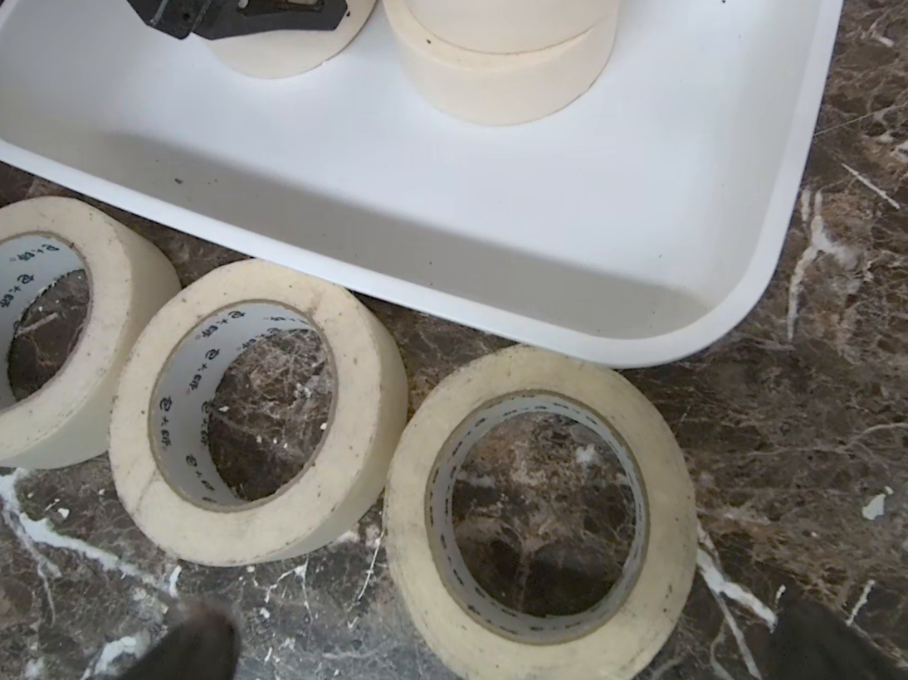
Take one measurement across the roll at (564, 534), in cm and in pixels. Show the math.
Physical size ≈ 11.1 cm
Edges: (389, 484), (693, 572)
Size in pixels = √((693 - 389)² + (572 - 484)²) = 316 px
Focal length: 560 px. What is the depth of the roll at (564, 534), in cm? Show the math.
Depth = focal length · physical size / size in pixels = 560 · 11.1 / 316 = 19.7 cm
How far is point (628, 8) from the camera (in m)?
0.299
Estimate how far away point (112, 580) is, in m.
0.248
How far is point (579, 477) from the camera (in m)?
0.236
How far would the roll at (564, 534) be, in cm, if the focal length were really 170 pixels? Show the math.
Depth = focal length · physical size / size in pixels = 170 · 11.1 / 316 = 6.0 cm
